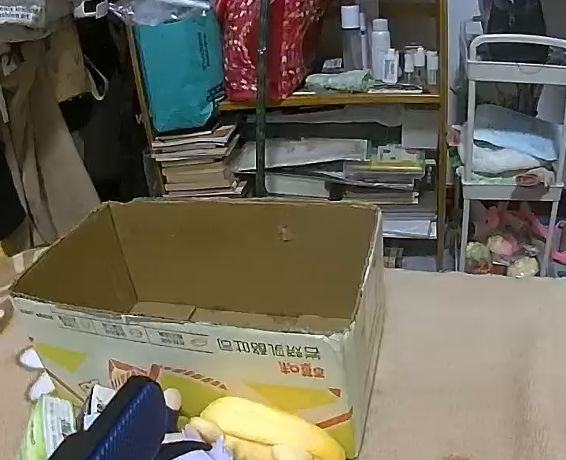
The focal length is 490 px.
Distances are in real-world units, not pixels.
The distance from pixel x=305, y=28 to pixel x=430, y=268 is six hundred thirty-four millimetres.
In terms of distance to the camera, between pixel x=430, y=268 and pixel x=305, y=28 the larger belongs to pixel x=430, y=268.
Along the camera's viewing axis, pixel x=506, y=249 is nine hundred ninety-one millimetres out.
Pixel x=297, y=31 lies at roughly nine hundred fifty millimetres from the camera.
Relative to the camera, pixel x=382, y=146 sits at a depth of one thousand ninety-three millimetres.
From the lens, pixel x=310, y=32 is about nine hundred ninety-three millimetres away.
